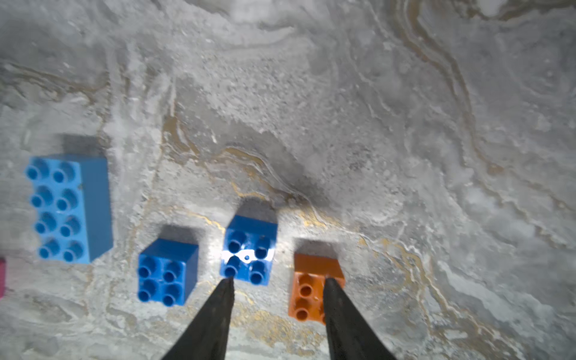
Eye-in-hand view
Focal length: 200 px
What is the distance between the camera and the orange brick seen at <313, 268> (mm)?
roughly 130 millimetres
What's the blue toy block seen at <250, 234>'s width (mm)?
roughly 30 millimetres
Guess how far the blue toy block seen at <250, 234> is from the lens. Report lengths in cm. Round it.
roughly 12 centimetres
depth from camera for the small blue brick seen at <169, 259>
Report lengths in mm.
roughly 128 millimetres
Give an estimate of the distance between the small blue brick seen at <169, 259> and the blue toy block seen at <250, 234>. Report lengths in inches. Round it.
roughly 2 inches
